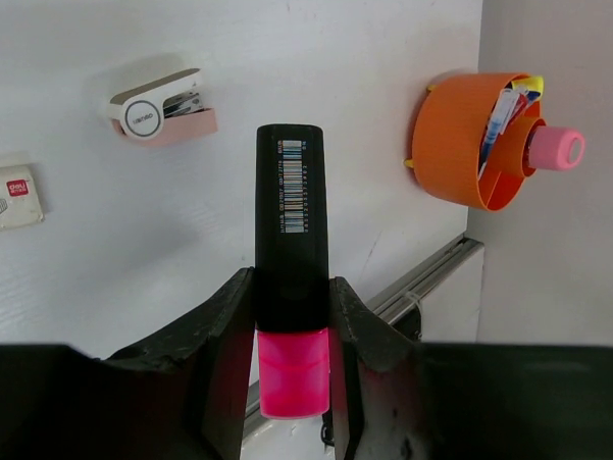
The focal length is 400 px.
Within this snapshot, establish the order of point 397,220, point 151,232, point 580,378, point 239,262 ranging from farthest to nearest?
point 397,220, point 239,262, point 151,232, point 580,378

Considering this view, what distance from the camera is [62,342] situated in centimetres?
26.2

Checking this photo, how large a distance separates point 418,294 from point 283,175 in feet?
1.582

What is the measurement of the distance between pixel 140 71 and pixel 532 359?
0.276 m

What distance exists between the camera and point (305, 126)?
0.466 feet

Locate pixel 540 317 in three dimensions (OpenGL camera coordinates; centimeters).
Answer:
(38.4, -14.4, -65.0)

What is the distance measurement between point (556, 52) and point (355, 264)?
0.378 meters

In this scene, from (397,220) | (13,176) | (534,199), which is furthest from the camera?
(534,199)

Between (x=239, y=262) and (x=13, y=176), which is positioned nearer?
(x=13, y=176)

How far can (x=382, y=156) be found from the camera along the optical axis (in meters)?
0.441

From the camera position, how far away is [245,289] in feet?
0.397

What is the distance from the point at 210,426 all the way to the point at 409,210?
0.459 m

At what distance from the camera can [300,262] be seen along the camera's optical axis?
0.140 m

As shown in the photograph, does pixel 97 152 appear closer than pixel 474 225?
Yes

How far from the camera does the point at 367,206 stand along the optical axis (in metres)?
0.445

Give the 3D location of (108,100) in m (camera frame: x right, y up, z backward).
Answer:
(-0.121, 0.079, -0.245)

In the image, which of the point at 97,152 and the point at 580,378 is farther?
the point at 97,152

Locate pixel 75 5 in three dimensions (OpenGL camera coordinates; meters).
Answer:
(-0.128, 0.124, -0.222)

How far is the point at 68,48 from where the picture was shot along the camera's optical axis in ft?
0.737

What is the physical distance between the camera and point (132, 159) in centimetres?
26.3

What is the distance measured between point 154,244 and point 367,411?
26.5cm

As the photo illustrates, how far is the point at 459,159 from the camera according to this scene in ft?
1.324

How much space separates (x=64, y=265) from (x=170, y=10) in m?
0.176
